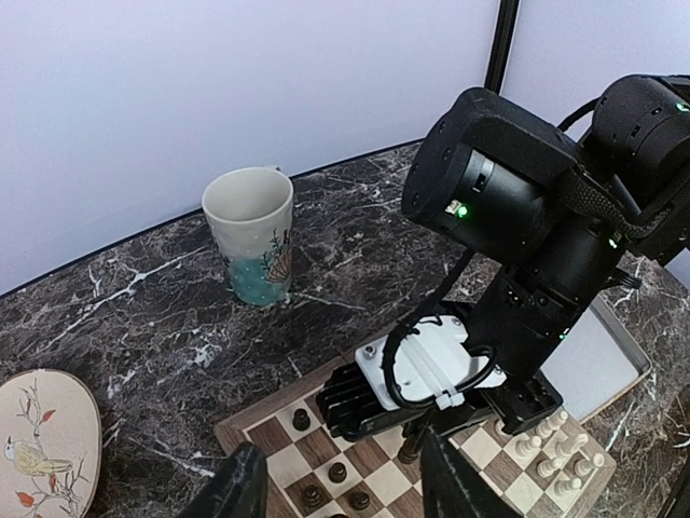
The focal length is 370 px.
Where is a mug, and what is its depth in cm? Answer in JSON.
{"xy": [250, 239], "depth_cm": 34.0}
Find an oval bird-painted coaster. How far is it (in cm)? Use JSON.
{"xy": [43, 442], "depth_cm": 27.5}
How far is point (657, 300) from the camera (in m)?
0.435
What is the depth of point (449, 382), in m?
0.167
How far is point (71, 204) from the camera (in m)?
0.444
